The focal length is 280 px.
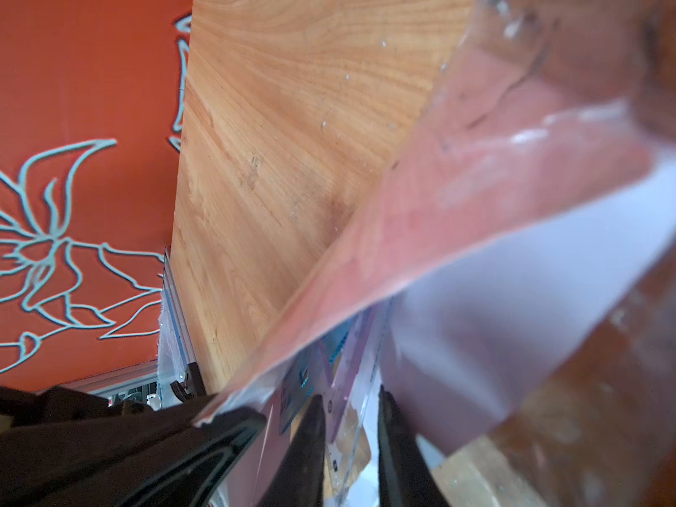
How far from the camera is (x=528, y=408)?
0.267 ft

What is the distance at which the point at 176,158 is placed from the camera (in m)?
0.442

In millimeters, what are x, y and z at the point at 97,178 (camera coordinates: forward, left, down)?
(404, 327, -96)

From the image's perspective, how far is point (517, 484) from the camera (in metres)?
0.085

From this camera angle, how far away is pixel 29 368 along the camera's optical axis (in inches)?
20.08

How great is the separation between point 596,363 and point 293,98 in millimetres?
176

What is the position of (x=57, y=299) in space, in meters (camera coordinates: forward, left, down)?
(0.468, 0.437, 0.067)

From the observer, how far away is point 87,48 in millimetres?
328

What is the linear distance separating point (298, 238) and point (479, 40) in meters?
0.123

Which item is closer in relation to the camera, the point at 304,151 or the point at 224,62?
the point at 304,151

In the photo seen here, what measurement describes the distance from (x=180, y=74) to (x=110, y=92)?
3.31 inches

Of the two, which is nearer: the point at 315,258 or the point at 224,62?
the point at 315,258

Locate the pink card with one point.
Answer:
(482, 197)

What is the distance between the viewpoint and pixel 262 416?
0.354 feet

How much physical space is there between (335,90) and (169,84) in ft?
1.171

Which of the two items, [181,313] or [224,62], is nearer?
[224,62]

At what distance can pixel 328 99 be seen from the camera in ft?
0.472

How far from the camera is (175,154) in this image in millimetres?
439
